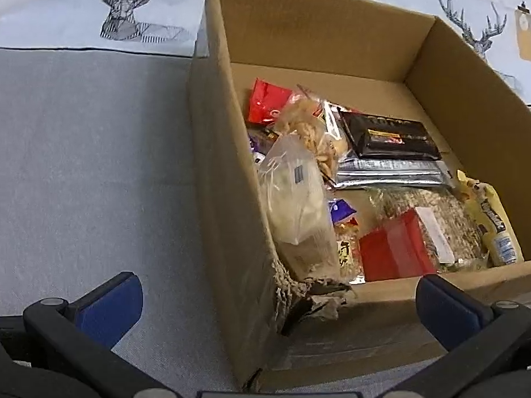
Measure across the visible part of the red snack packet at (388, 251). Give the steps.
Actual size ≈ 4.7 cm
Edges: (362, 261), (423, 240)
Size in pixels = sqrt((423 - 362)^2 + (261 - 240)^2) = 65 px
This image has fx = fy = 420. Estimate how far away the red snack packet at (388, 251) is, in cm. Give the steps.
Depth = focal length * actual size / size in pixels = 420 * 4.7 / 65 = 30.4 cm
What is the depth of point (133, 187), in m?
0.335
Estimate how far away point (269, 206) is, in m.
0.190
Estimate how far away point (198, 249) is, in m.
0.311
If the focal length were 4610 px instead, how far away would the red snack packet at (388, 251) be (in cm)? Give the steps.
Depth = focal length * actual size / size in pixels = 4610 * 4.7 / 65 = 333.3 cm
